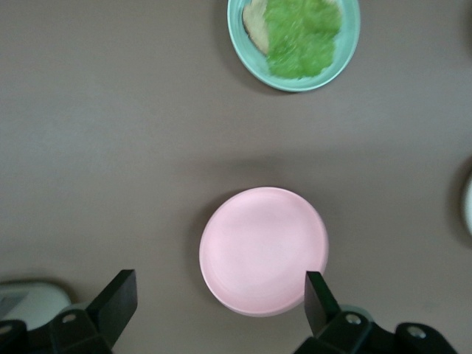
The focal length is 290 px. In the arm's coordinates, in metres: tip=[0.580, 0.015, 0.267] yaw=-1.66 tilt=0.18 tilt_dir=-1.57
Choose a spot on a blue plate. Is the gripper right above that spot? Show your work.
Blue plate: pixel (253, 59)
Going straight down, the gripper lands at: (198, 208)
Gap right in the picture ≈ 0.085 m
Gap up in the picture ≈ 0.218 m
Picture right, in the arm's axes = (cos(yaw), sin(yaw)) = (cos(-1.66), sin(-1.66)) = (-0.089, -0.996)
Picture up, in the arm's axes = (-sin(yaw), cos(yaw)) = (0.996, -0.089)
Move = gap right × picture right + gap up × picture up = 0.085 × (-0.089, -0.996) + 0.218 × (0.996, -0.089) = (0.210, -0.104) m
Goal = tip + move = (0.580, 0.015) + (0.210, -0.104) = (0.790, -0.089) m
Length of the move = √(0.210² + (-0.104)²) = 0.234 m
Lined up (within 0.02 m)? 0.234 ≥ 0.02, so no
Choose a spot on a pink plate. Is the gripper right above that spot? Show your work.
Pink plate: pixel (264, 237)
Going straight down, the gripper lands at: (198, 208)
Gap right in the picture ≈ 0.102 m
Gap up in the picture ≈ -0.052 m
Picture right, in the arm's axes = (cos(yaw), sin(yaw)) = (cos(-1.66), sin(-1.66)) = (-0.089, -0.996)
Picture up, in the arm's axes = (-sin(yaw), cos(yaw)) = (0.996, -0.089)
Move = gap right × picture right + gap up × picture up = 0.102 × (-0.089, -0.996) + (-0.052) × (0.996, -0.089) = (-0.061, -0.097) m
Goal = tip + move = (0.580, 0.015) + (-0.061, -0.097) = (0.519, -0.082) m
Length of the move = √((-0.061)² + (-0.097)²) = 0.115 m
Lined up (within 0.02 m)? 0.115 ≥ 0.02, so no
